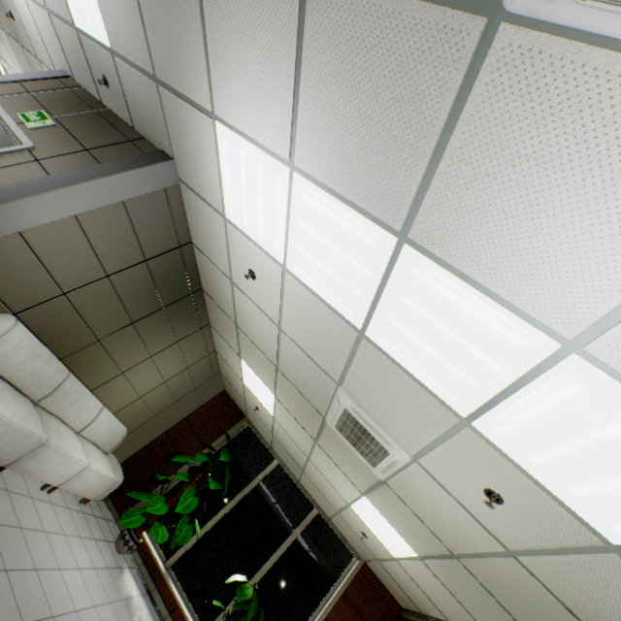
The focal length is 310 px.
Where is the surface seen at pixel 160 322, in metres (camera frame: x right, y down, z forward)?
(-2.49, 0.20, 5.16)

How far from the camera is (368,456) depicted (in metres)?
3.62

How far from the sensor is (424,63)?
4.40 ft

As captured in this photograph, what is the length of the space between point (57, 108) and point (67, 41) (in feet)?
3.21

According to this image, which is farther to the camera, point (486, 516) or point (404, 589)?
point (404, 589)

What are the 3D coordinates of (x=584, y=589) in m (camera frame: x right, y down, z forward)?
(1.94, 1.97, 2.19)

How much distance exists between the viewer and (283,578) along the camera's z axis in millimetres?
6262

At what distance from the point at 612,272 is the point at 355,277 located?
141 centimetres

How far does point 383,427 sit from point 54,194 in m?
3.98

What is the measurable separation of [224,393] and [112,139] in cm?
628

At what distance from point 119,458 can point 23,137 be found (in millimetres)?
6309

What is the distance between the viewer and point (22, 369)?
3.69 m

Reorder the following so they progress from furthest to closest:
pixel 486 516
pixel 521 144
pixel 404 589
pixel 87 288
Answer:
pixel 404 589 > pixel 87 288 > pixel 486 516 > pixel 521 144

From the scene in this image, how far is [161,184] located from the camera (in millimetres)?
3705

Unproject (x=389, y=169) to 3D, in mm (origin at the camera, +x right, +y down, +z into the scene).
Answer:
(434, -774, 1703)

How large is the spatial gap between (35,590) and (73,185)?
4045mm

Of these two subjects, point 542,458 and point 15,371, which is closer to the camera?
point 542,458

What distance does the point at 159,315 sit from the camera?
5.05m

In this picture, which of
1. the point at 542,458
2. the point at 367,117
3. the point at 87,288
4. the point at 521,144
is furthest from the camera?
the point at 87,288

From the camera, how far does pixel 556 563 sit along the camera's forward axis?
2.27 m

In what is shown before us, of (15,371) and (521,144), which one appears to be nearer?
(521,144)

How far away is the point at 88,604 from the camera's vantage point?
148 inches

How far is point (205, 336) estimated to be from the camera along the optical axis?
6.28 meters
